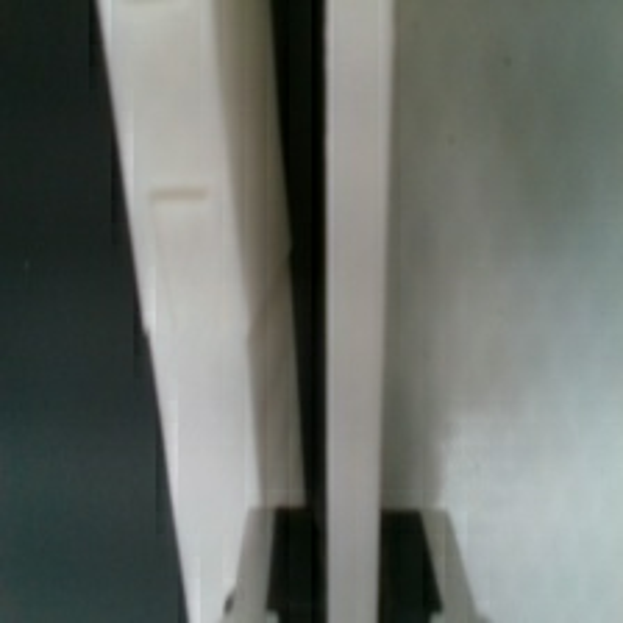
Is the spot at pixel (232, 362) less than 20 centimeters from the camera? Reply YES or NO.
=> YES
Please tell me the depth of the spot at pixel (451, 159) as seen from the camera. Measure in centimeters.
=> Depth: 10 centimeters.
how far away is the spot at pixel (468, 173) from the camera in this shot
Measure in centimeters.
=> Its depth is about 10 centimeters.
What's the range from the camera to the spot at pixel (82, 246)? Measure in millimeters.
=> That's 124 millimeters.
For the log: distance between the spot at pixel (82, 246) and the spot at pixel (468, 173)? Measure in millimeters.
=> Looks like 103 millimeters.
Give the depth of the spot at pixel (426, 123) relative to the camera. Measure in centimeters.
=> 10 centimeters, roughly.
